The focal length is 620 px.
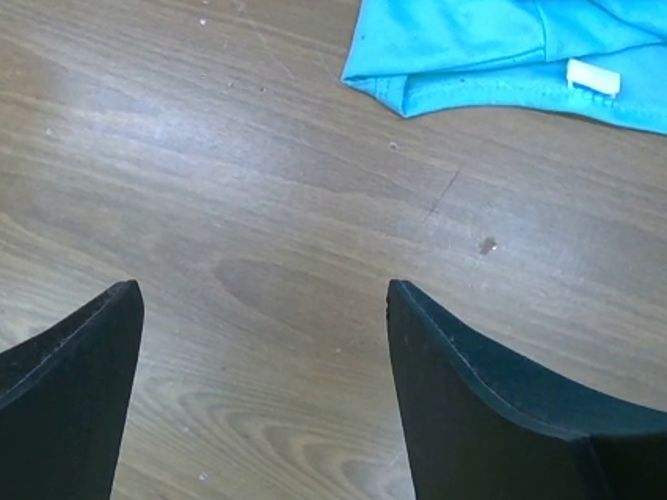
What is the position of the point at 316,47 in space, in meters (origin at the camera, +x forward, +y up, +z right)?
(0.313, 0.104, -0.009)

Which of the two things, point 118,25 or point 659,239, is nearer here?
point 659,239

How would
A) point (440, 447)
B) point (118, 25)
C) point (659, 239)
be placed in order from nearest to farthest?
point (440, 447), point (659, 239), point (118, 25)

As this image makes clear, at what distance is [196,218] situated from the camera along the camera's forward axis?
0.317 metres

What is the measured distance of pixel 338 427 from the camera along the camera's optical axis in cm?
31.1

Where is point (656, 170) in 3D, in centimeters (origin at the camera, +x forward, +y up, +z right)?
(29.9, 3.8, 15.2)

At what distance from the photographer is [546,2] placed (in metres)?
0.294

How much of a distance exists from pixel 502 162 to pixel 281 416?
167mm

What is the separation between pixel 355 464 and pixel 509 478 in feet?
0.826

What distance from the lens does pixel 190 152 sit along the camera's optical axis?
31.8 cm

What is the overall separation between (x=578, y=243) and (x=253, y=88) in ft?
0.584

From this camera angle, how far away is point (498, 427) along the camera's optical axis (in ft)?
0.244

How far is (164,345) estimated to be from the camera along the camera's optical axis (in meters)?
0.318

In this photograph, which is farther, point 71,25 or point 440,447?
point 71,25

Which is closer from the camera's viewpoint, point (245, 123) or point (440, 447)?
point (440, 447)

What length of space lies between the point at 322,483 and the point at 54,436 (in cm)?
23.7

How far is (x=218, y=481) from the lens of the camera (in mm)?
316

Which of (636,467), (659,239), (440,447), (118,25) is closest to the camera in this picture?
(636,467)

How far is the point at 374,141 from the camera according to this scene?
310 mm

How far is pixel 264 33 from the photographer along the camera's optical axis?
1.033 feet

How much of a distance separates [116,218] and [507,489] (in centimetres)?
28.6

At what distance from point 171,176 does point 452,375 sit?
25.3 centimetres

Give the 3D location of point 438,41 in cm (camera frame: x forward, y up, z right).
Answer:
(29.7, 10.1, 5.1)
